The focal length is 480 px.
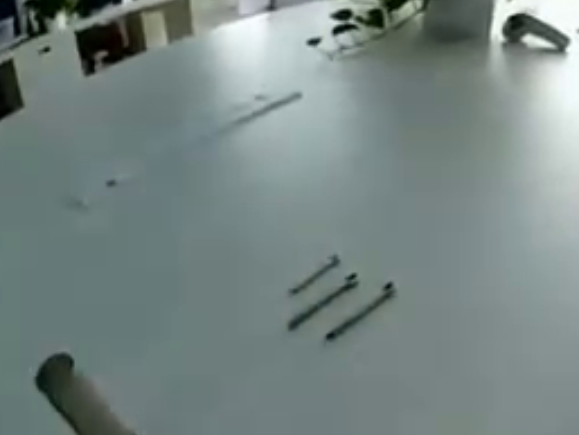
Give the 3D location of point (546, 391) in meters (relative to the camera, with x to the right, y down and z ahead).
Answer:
(0.118, 0.080, 0.190)

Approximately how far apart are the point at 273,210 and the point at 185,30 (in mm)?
3010

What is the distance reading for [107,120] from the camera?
625mm

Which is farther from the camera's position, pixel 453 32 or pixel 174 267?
pixel 453 32

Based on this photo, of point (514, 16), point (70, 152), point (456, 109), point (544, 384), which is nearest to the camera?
point (544, 384)

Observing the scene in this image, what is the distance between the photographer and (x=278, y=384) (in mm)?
223

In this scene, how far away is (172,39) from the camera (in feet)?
10.369

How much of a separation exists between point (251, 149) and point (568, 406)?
35.4cm

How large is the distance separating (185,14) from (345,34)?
7.987ft

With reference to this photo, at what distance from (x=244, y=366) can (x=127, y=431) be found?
70 mm

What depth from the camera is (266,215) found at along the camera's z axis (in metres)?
0.352

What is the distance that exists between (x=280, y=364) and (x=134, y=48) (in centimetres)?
389.3

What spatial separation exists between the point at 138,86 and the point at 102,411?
2.179 feet

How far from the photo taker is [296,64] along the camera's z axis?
0.704 meters

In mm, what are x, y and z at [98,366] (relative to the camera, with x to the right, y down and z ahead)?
(-114, 80, 251)

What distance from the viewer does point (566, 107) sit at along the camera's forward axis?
48.2cm

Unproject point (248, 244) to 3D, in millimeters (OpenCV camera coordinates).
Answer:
(-28, 18, 326)

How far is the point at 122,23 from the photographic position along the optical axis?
360.5cm

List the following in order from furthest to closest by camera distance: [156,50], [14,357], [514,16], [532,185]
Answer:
[156,50], [514,16], [532,185], [14,357]

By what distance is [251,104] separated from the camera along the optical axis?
569 mm

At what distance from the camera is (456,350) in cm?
22.2

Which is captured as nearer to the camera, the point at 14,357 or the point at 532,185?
the point at 14,357

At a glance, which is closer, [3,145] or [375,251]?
[375,251]
